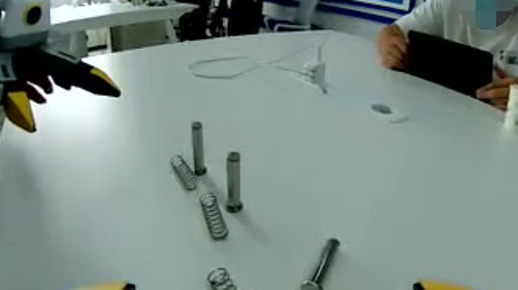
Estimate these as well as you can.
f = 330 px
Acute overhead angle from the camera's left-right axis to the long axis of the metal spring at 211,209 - 71°
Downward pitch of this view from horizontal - 29°
